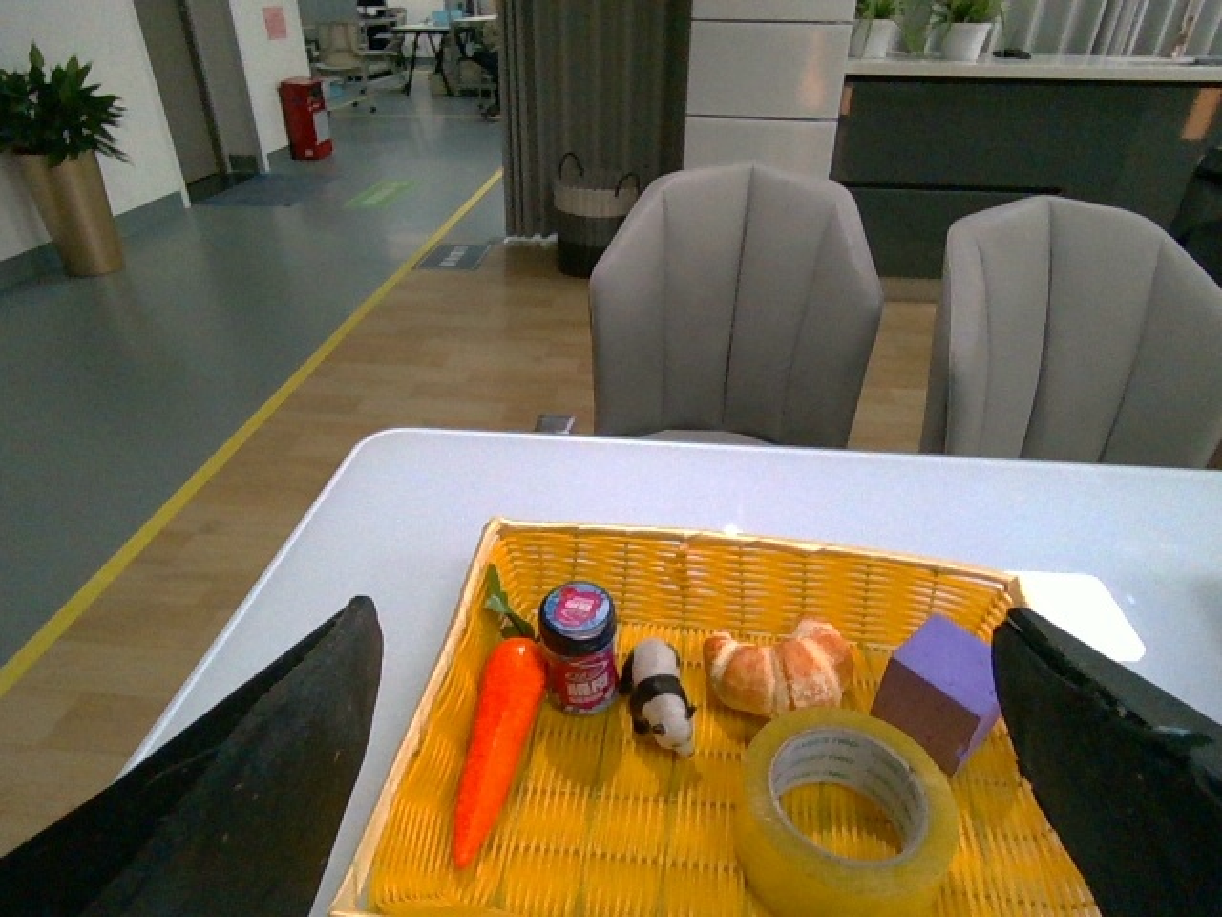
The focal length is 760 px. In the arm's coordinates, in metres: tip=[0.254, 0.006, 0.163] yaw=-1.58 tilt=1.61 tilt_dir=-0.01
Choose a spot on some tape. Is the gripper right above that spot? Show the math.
Tape: at (850, 816)
Going straight down, the gripper lands: below the picture
Error right in the picture: about 0.139 m
Error up in the picture: about 0.212 m
Picture right, in the arm's axes = (cos(yaw), sin(yaw)) = (cos(-1.58), sin(-1.58)) = (-0.009, -1.000)
Picture up, in the arm's axes = (-sin(yaw), cos(yaw)) = (1.000, -0.009)
Move = error right * picture right + error up * picture up = 0.139 * (-0.009, -1.000) + 0.212 * (1.000, -0.009) = (0.211, -0.141) m
New position = tip + move = (0.254, 0.006) + (0.211, -0.141) = (0.465, -0.135) m
Distance to move = sqrt(0.211^2 + (-0.141)^2) = 0.254 m
Lined up (within 0.02 m)? 0.254 >= 0.02, so no
